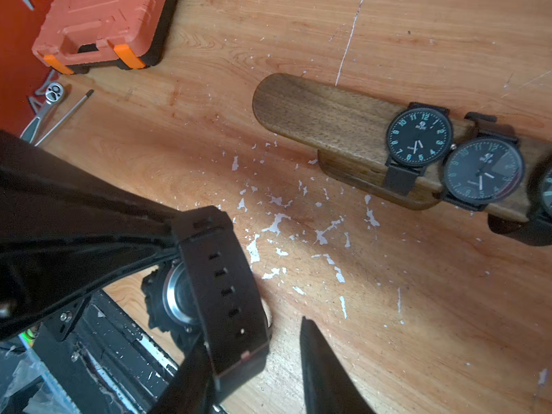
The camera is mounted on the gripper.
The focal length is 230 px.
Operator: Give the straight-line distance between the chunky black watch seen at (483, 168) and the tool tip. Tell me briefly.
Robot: Approximately 165mm.
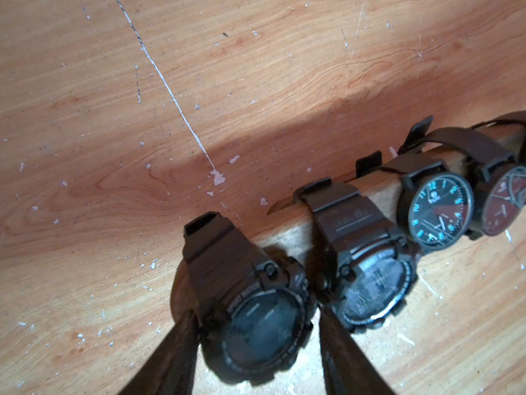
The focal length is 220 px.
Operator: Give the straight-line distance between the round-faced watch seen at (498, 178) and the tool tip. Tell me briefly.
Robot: Approximately 140mm.
